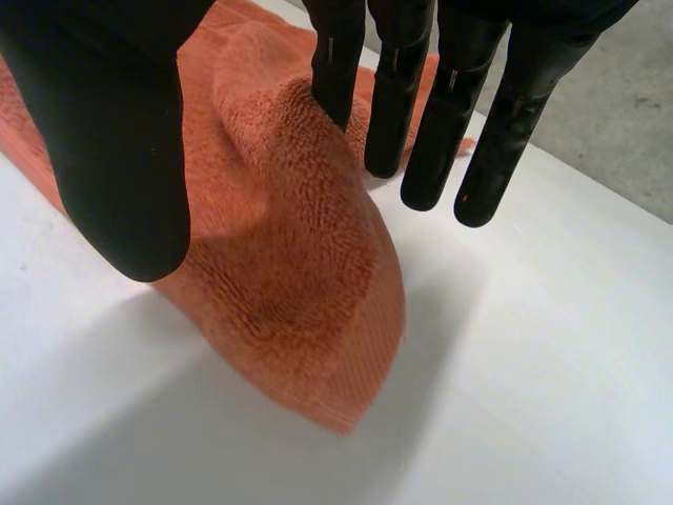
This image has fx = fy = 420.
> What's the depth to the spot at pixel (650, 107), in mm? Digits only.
515
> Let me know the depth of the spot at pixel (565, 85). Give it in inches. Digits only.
21.8
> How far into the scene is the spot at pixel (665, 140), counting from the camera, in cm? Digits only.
51.8
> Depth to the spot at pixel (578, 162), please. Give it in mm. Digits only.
573
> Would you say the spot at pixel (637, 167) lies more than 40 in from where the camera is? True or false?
False.
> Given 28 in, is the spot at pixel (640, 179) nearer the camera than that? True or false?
True.
